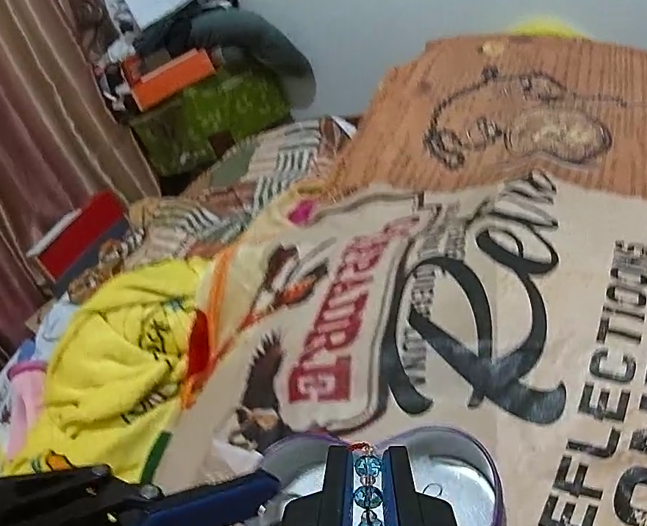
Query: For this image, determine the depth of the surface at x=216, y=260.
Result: 0.504 metres
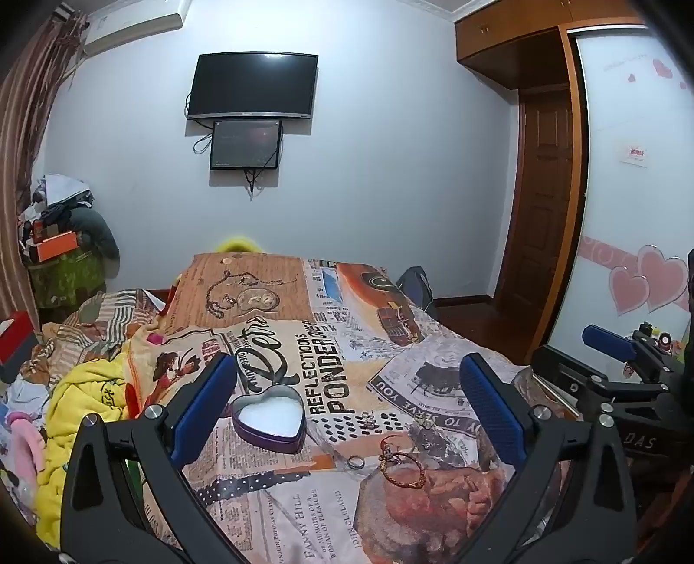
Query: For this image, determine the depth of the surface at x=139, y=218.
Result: 1.243 metres
